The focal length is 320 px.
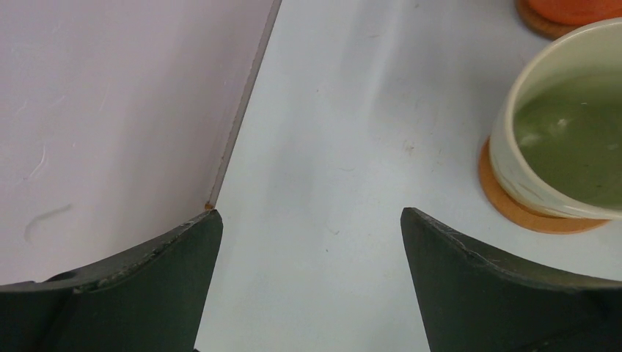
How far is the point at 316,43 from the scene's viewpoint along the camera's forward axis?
12.00 inches

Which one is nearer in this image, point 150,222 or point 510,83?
point 510,83

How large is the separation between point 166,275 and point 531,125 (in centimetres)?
23.8

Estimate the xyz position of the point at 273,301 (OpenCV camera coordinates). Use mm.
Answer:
(-35, 111, 279)

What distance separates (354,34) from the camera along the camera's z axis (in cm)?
29.1

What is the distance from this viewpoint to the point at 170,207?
1.089 feet

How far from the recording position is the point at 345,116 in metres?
0.281

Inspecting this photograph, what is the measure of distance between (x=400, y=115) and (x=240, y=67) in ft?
0.644

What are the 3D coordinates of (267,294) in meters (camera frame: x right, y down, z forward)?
(-0.041, 0.106, 0.283)

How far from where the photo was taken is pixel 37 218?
23.2cm

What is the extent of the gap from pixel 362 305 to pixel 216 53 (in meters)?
0.281

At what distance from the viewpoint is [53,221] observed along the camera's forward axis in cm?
24.1

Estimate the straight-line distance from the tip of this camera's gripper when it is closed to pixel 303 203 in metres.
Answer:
0.134

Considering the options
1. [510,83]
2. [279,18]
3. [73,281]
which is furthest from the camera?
[279,18]

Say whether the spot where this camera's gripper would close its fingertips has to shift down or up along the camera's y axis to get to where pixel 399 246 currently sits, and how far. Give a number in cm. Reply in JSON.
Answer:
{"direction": "down", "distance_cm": 3.6}

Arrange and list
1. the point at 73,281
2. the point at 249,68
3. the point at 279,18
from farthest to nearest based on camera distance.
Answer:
the point at 249,68, the point at 279,18, the point at 73,281

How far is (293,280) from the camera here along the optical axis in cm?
27.5

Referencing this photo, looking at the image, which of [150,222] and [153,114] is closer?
[153,114]

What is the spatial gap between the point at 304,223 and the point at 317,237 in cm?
1.7

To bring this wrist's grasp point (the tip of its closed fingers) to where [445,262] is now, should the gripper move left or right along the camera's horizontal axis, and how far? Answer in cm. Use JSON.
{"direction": "right", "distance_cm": 4.4}

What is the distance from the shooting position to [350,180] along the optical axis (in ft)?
0.887

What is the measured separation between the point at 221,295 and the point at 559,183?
0.289 meters

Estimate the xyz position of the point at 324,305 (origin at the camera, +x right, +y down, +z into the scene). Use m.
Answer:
(0.009, 0.107, 0.261)

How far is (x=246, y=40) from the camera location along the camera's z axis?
35.4 centimetres

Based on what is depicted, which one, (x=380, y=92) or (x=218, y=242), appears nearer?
(x=218, y=242)

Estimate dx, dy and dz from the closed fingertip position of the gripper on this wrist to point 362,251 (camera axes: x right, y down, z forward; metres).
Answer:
(0.042, 0.042, 0.108)

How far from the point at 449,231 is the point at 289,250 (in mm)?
191
